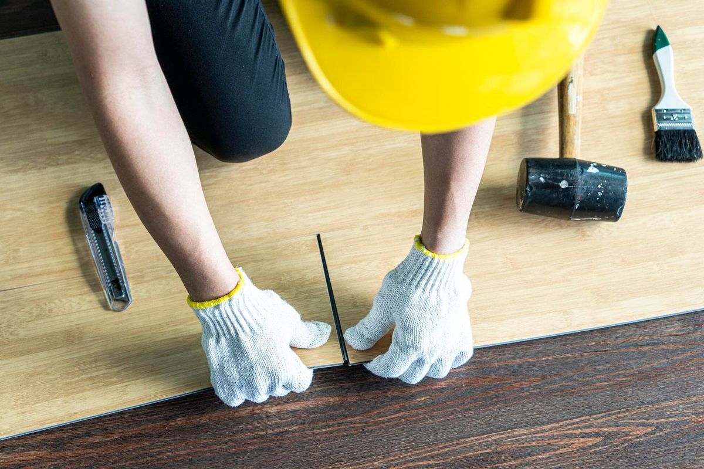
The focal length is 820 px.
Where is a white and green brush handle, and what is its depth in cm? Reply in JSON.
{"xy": [669, 96], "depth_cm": 99.8}
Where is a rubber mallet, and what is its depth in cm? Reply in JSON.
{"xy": [569, 172], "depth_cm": 90.1}
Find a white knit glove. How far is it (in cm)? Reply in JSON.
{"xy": [420, 317], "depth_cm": 83.6}
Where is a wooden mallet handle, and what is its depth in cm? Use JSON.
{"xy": [570, 110], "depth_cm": 94.7}
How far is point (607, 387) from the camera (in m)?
0.88
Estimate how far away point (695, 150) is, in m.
0.97
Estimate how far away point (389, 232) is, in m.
0.95
